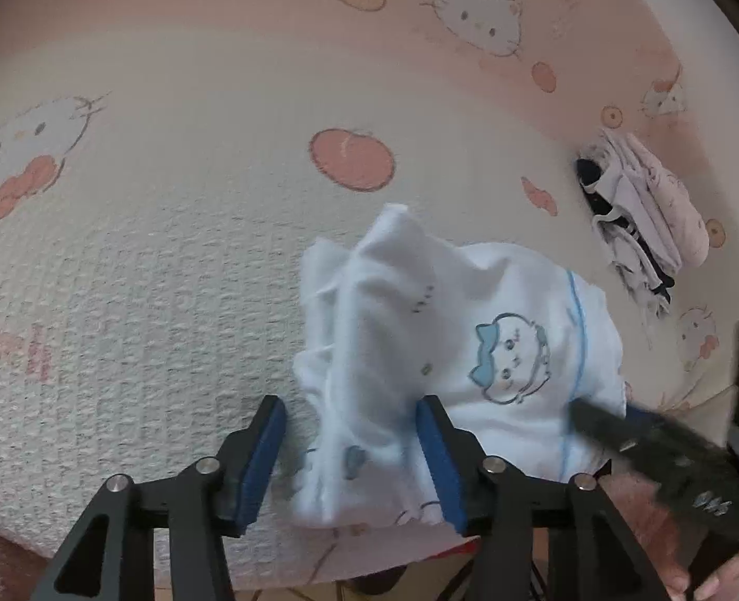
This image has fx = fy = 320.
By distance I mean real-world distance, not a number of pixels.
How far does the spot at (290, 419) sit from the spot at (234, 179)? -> 11.6 cm
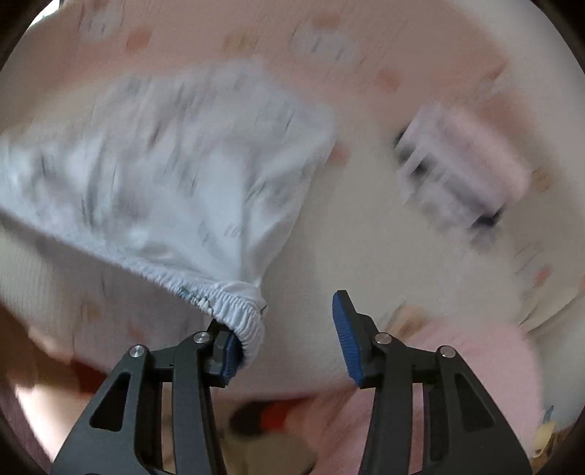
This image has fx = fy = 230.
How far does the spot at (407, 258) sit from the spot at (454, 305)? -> 9.1 cm
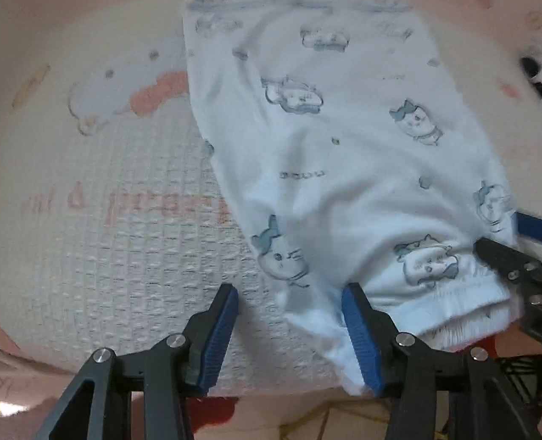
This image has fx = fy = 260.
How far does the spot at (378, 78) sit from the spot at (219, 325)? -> 19.8 cm
